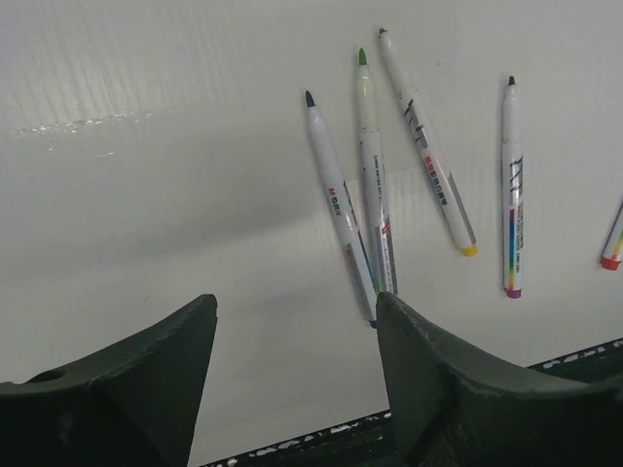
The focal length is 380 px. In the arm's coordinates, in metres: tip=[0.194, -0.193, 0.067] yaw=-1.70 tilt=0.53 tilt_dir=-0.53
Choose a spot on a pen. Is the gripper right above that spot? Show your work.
Pen: pixel (440, 175)
Where the gripper would land: (276, 250)
Gap right in the image ~ 0.084 m
Gap up in the image ~ 0.038 m
Image right, in the arm's axes = (cos(yaw), sin(yaw)) = (cos(-1.70), sin(-1.70)) = (-0.129, -0.992)
Image up, in the arm's axes = (-sin(yaw), cos(yaw)) = (0.992, -0.129)
Move = gap right * image right + gap up * image up = 0.084 * (-0.129, -0.992) + 0.038 * (0.992, -0.129) = (0.027, -0.088) m
Goal = tip + move = (0.194, -0.193) + (0.027, -0.088) = (0.221, -0.281) m
Length of the move = sqrt(0.027**2 + (-0.088)**2) = 0.092 m
Lined up (within 0.02 m)? 0.092 >= 0.02, so no
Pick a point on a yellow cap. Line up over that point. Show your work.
Yellow cap: pixel (468, 252)
Where the gripper would land: (276, 250)
Gap right in the image ~ 0.108 m
Gap up in the image ~ -0.008 m
Image right, in the arm's axes = (cos(yaw), sin(yaw)) = (cos(-1.70), sin(-1.70)) = (-0.129, -0.992)
Image up, in the arm's axes = (-sin(yaw), cos(yaw)) = (0.992, -0.129)
Move = gap right * image right + gap up * image up = 0.108 * (-0.129, -0.992) + (-0.008) * (0.992, -0.129) = (-0.022, -0.106) m
Goal = tip + move = (0.194, -0.193) + (-0.022, -0.106) = (0.172, -0.299) m
Length of the move = sqrt((-0.022)**2 + (-0.106)**2) = 0.108 m
Already lined up (within 0.02 m)? 0.108 >= 0.02, so no
